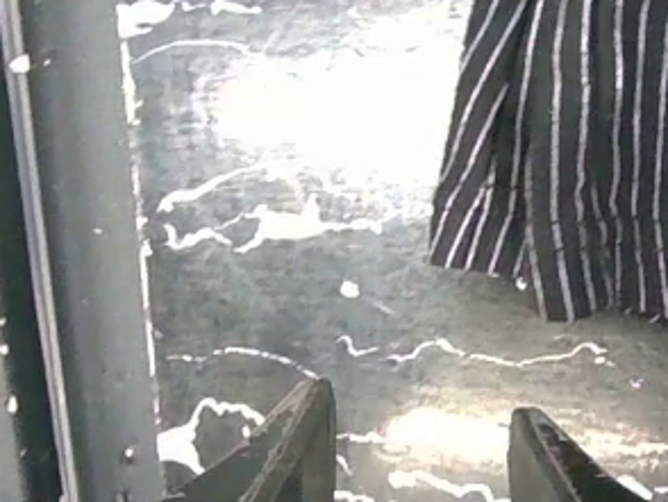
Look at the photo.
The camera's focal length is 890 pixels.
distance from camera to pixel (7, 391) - 24 centimetres
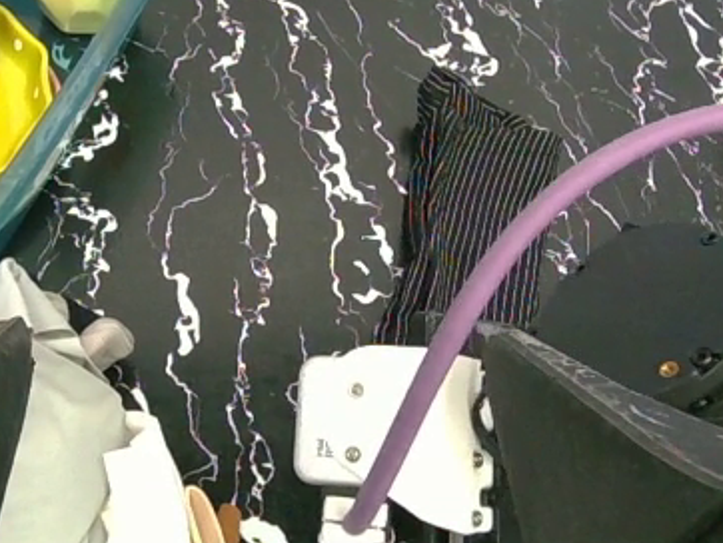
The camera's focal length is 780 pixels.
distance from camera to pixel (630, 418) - 10 centimetres
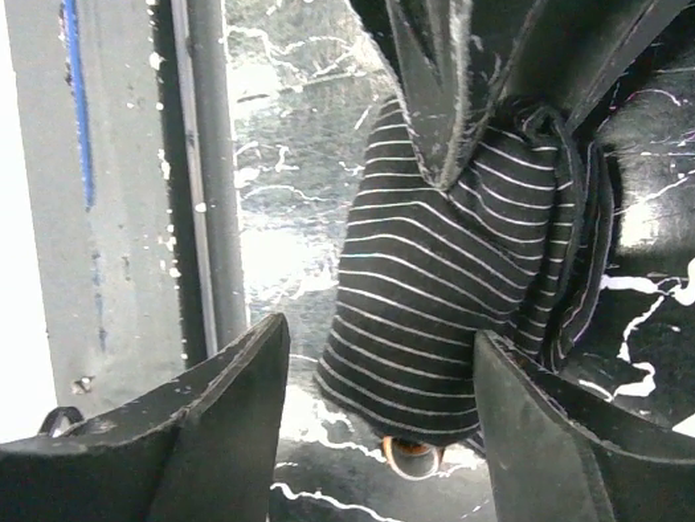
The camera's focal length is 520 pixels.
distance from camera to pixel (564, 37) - 11 centimetres
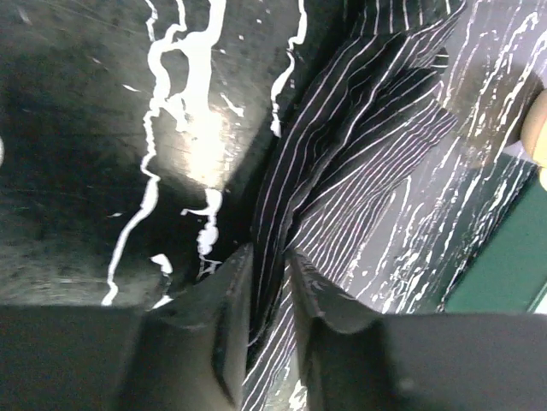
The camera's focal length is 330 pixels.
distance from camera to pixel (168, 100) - 10 centimetres
